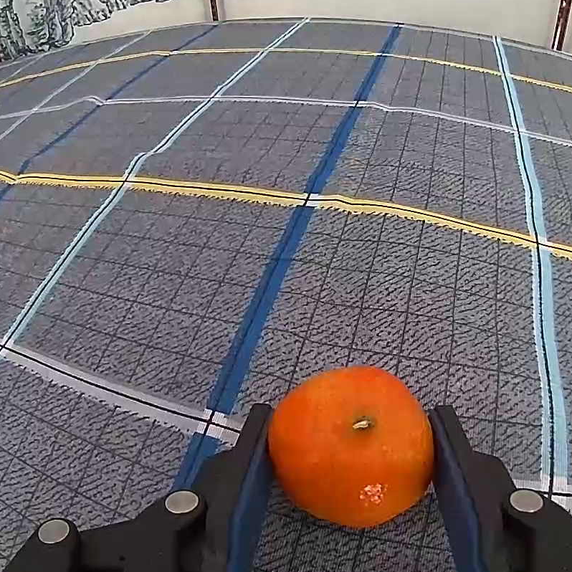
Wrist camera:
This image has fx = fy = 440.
What's farther from the viewpoint: the orange or the checked cloth?

checked cloth

What's the orange's width? (in cm) Number only.

3.8

